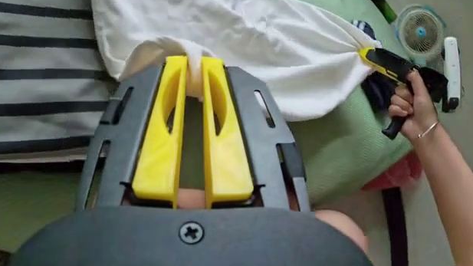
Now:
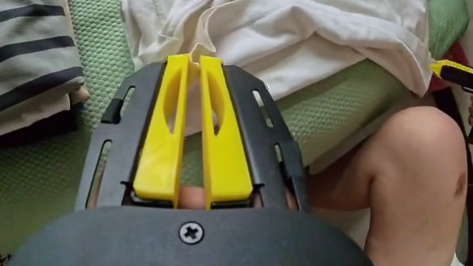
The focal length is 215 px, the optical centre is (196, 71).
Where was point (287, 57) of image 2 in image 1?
hidden
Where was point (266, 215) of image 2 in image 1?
on the gripper
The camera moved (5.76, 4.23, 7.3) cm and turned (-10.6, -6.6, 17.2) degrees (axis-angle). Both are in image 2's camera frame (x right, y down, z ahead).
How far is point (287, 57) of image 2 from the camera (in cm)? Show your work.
Match in image 1: hidden, so can't triangulate
Estimated depth ≈ 22.8 cm
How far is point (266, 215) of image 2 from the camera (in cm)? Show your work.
Match in image 1: it moves with the camera, so can't triangulate
Estimated depth ≈ 5.0 cm
